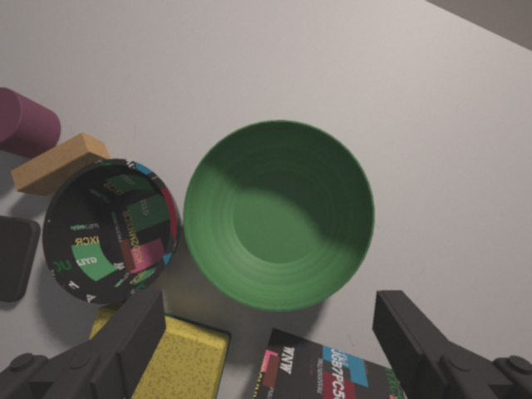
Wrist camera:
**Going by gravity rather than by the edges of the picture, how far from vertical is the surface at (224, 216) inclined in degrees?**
Around 51 deg.

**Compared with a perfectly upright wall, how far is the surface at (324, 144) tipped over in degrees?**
Around 21 deg.

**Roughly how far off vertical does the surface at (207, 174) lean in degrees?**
Around 23 deg.

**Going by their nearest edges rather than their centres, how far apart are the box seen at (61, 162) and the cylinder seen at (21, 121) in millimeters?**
Around 17 mm.

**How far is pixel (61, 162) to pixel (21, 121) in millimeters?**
Around 44 mm.

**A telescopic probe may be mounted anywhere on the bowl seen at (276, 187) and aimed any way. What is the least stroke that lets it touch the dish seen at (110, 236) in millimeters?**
Around 6 mm.

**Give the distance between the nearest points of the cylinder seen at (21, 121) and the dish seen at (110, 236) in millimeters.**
Around 64 mm.

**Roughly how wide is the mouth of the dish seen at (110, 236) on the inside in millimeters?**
Around 93 mm.

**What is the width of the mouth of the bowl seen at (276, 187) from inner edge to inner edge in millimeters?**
Around 123 mm.

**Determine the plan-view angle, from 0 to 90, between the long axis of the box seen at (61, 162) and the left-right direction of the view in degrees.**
Around 27 deg.

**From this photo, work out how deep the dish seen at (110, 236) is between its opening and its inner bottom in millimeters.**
Around 35 mm.

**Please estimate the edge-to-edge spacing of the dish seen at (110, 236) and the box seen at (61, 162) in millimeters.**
Around 19 mm.

